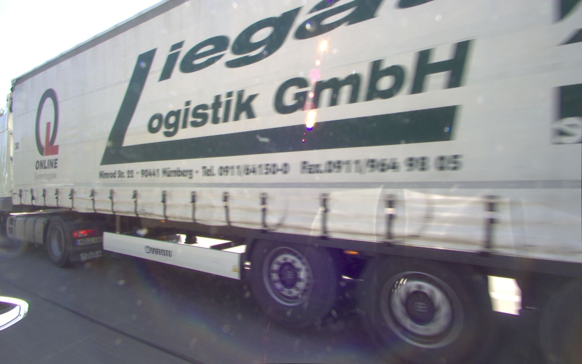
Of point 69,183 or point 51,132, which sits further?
point 51,132

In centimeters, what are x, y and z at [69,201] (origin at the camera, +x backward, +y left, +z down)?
(-560, 418, 26)

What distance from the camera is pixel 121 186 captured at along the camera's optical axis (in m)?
4.60

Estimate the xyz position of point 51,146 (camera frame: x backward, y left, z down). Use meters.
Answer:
(-5.96, 4.80, -0.80)

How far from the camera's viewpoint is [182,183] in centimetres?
382

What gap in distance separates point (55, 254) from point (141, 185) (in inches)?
181

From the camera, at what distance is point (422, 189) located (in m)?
2.28

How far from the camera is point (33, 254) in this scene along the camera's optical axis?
23.5ft

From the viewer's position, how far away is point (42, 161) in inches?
245

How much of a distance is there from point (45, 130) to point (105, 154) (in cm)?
251

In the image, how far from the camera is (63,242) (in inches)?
229

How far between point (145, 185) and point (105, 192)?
3.54 ft

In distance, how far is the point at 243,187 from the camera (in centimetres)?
327

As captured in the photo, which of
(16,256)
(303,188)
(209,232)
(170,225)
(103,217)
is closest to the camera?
(303,188)

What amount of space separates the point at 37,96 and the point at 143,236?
4040 millimetres

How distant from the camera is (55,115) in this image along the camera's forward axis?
5909mm

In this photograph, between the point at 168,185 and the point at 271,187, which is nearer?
the point at 271,187

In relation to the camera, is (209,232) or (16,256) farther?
(16,256)

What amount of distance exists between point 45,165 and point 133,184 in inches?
128

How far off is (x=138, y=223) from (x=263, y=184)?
3.09 m

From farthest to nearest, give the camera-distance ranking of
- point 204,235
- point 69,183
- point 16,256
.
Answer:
1. point 16,256
2. point 69,183
3. point 204,235

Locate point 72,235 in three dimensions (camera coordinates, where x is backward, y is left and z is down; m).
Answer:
(-5.89, 4.32, 0.91)

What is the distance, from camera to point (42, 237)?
6361 mm
